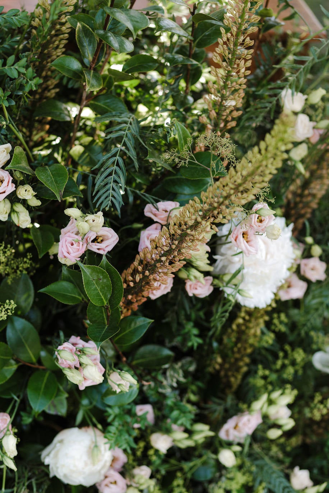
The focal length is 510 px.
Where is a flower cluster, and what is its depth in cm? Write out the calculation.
Location: (80, 362)
Endpoints: (66, 342), (96, 384)
Apparent size = √((96 - 66)² + (384 - 342)²) = 52 px
Physical size ≈ 7.1 cm
Distance = focal length × physical size / apparent size = 510 × 7.1 / 52 = 69.6 cm
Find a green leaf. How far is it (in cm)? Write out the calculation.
Location: (114, 283)
Endpoints: (104, 255), (118, 305)
Apparent size = √((118 - 104)² + (305 - 255)²) = 52 px
Physical size ≈ 6.9 cm
Distance = focal length × physical size / apparent size = 510 × 6.9 / 52 = 67.7 cm
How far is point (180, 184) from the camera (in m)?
0.792
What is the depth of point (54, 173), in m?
0.699
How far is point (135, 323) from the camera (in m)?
0.771
